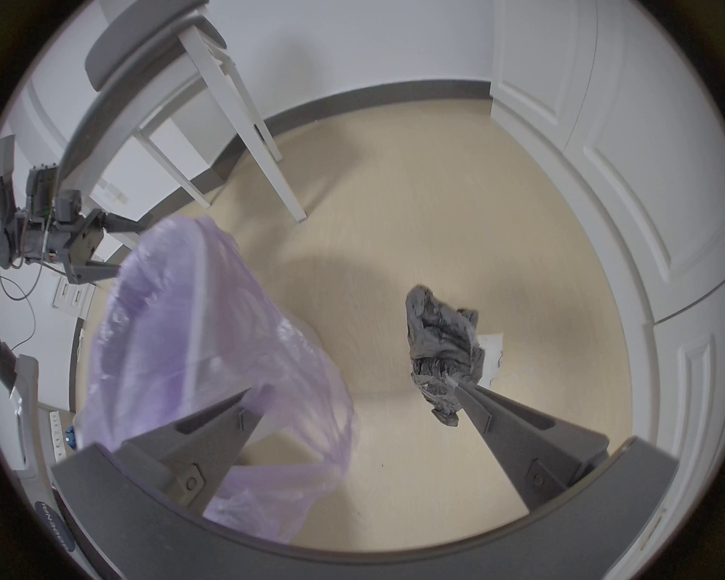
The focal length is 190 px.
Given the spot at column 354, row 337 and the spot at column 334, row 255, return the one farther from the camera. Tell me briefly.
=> Probably the spot at column 334, row 255.
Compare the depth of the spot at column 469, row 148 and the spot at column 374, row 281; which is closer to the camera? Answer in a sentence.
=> The closer one is the spot at column 374, row 281.
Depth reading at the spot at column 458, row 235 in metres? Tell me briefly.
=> 0.332 m or so.
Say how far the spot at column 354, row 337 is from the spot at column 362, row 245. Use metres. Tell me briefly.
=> Straight line: 0.172 m.
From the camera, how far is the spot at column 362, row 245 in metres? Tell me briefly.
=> Somewhere near 0.366 m.
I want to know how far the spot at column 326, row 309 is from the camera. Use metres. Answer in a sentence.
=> It's 0.332 m away.
